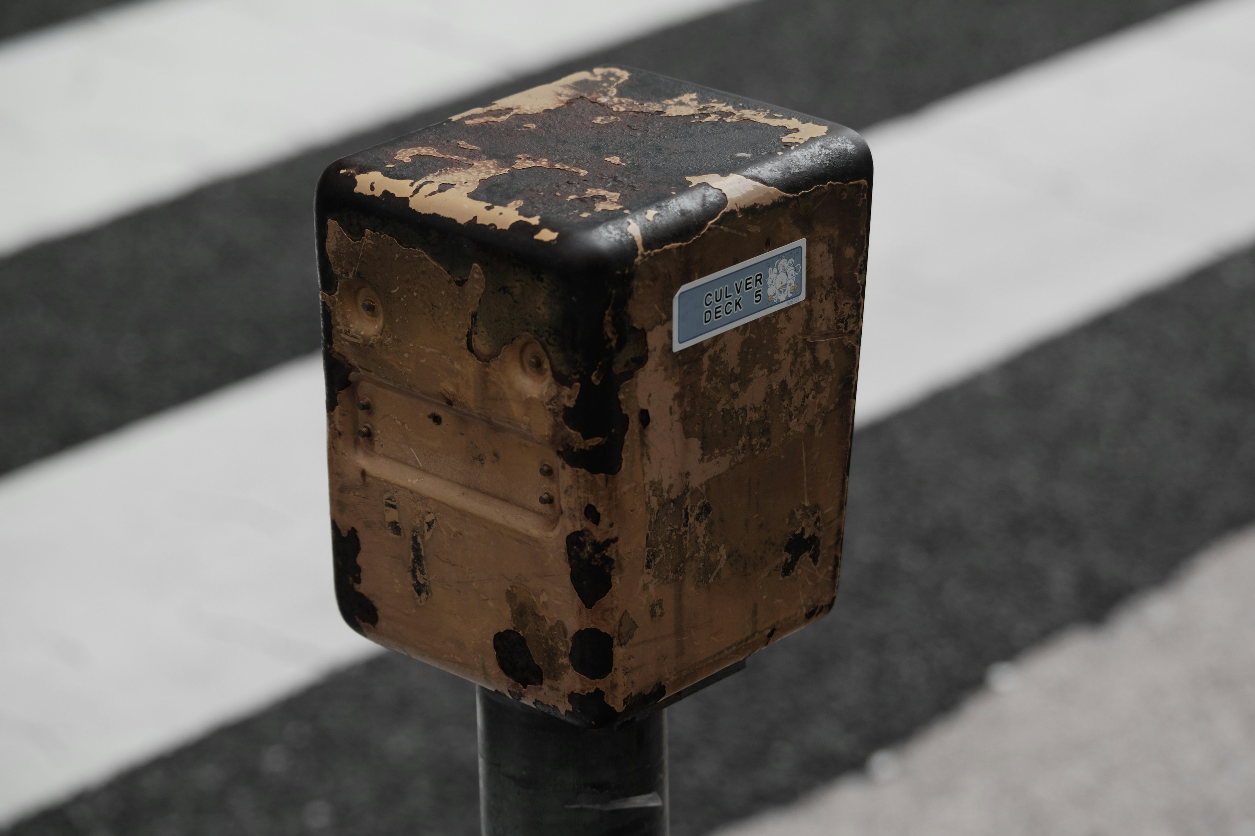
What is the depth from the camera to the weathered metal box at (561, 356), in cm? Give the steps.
Opposite edges: (602, 65), (602, 724)
True size across the line of sight ≈ 22.9 cm
Apparent size = 724 - 65 = 659 px
Focal length ≈ 5910 px
Distance from the camera = focal length * true size / apparent size = 5910 * 22.9 / 659 = 205.4 cm
